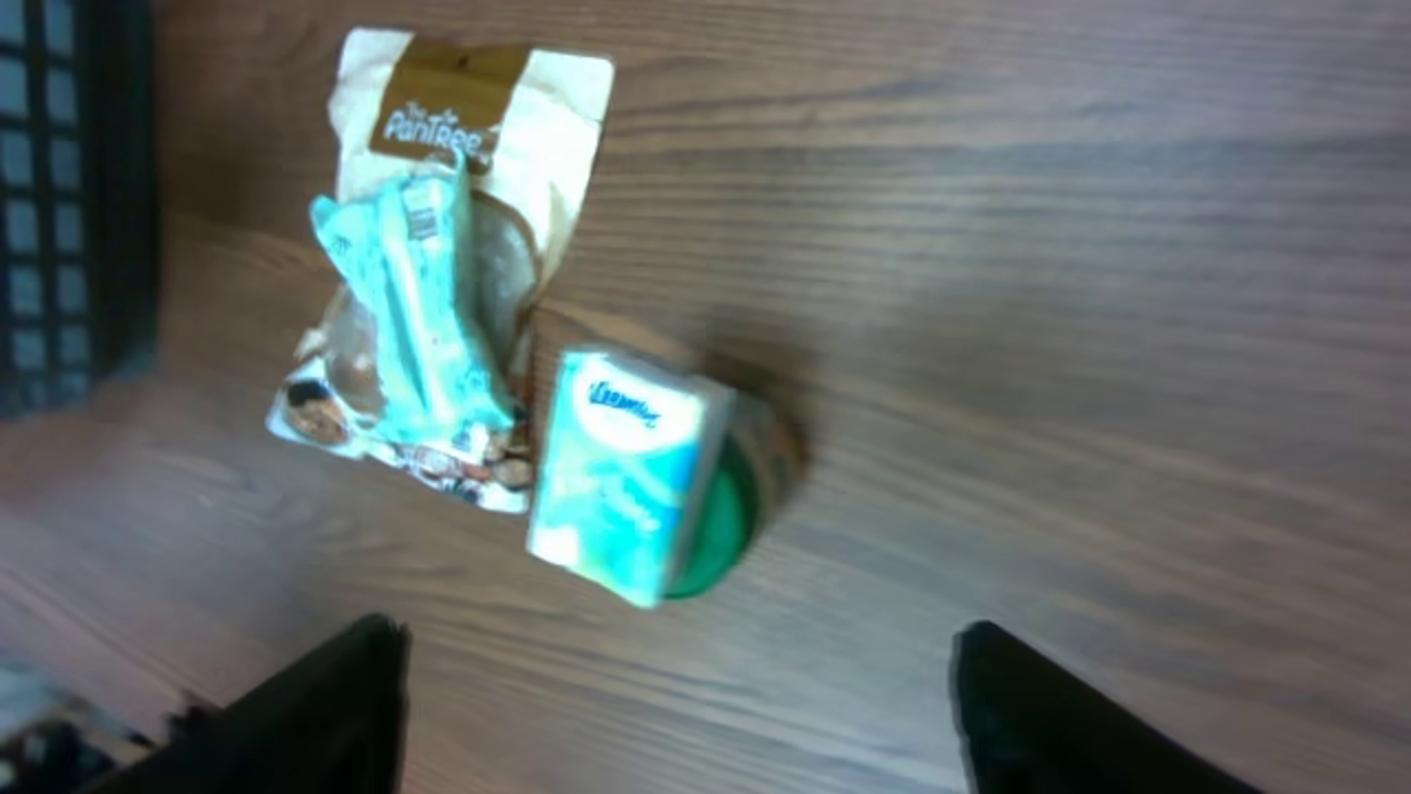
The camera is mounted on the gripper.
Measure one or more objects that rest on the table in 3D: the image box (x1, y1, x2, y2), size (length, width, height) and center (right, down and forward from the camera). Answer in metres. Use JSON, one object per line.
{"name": "plastic snack bag", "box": [267, 29, 613, 512], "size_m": [0.221, 0.150, 0.064], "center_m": [-0.142, -0.062, 0.346]}

